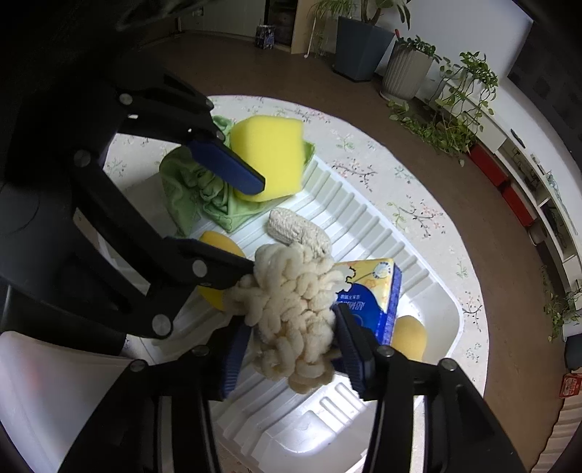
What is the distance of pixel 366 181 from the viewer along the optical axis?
0.226m

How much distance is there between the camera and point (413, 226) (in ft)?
0.683

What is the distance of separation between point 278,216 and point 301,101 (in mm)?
1255

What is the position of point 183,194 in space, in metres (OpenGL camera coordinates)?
(-0.087, 0.047, -0.160)

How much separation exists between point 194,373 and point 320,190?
0.578 feet

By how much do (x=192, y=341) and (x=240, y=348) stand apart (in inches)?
3.22

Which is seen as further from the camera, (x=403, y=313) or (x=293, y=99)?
(x=293, y=99)

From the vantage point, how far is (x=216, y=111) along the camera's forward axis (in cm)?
25.1

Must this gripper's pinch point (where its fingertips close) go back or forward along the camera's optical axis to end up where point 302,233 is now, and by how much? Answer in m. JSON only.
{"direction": "forward", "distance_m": 0.042}

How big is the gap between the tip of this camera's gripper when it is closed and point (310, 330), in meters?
0.035

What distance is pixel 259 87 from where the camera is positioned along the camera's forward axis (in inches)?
44.88

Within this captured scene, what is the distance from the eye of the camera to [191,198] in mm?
167

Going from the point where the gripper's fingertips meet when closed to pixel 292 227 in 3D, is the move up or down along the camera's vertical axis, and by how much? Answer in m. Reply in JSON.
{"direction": "up", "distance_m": 0.056}

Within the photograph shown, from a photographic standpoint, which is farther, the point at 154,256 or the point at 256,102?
the point at 256,102

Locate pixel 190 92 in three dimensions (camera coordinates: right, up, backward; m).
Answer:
(-0.059, 0.093, -0.095)

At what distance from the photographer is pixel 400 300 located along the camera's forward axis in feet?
0.568

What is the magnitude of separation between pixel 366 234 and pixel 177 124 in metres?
0.161

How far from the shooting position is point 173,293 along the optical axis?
71 mm

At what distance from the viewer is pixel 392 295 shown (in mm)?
121

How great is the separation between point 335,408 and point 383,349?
0.321 feet

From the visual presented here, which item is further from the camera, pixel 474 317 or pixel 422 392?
pixel 474 317

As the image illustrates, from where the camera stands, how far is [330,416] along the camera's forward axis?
0.429ft

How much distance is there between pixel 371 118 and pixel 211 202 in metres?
1.299

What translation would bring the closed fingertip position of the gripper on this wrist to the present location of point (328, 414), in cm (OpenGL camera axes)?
(2.6, -8.2, -0.2)

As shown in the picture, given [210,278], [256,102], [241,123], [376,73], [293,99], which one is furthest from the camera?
[376,73]

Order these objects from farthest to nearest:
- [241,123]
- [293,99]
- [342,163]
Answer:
[293,99]
[342,163]
[241,123]

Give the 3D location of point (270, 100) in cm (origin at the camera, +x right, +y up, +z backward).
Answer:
(-3.1, 22.3, -27.2)
